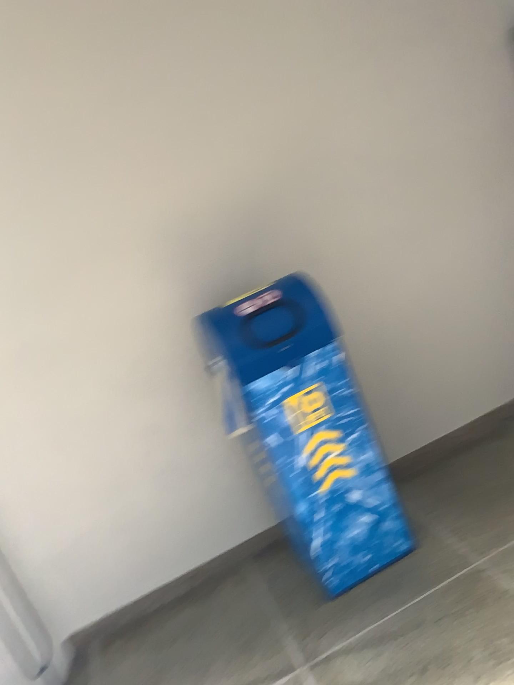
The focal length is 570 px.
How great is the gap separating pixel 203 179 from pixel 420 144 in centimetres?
95

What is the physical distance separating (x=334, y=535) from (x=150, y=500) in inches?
30.4

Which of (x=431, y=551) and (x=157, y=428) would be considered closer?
(x=431, y=551)

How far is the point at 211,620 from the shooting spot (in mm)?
2148

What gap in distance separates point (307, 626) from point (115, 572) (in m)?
0.83

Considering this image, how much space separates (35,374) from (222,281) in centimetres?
79

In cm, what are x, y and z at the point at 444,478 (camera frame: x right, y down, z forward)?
(79, 58, 241)

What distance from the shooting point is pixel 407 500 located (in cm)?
236

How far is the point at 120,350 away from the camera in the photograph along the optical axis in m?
2.20

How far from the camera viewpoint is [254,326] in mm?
1841

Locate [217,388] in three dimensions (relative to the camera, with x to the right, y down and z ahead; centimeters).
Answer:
(-16, 19, 228)

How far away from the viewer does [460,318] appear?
260 centimetres

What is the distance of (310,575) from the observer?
216cm

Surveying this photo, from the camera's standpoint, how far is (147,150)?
2.14 m

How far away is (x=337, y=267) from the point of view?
2410 millimetres

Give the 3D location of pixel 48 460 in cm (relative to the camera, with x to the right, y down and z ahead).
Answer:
(-80, 46, 218)

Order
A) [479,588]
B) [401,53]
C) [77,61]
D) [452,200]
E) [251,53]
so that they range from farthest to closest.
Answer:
[452,200] → [401,53] → [251,53] → [77,61] → [479,588]

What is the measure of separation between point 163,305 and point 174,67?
885 millimetres

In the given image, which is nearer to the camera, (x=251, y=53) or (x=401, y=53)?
(x=251, y=53)

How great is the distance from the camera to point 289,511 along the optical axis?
1954mm

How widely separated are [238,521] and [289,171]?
1.47m

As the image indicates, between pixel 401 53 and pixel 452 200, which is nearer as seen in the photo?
pixel 401 53

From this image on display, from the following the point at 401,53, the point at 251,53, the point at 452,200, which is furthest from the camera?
the point at 452,200
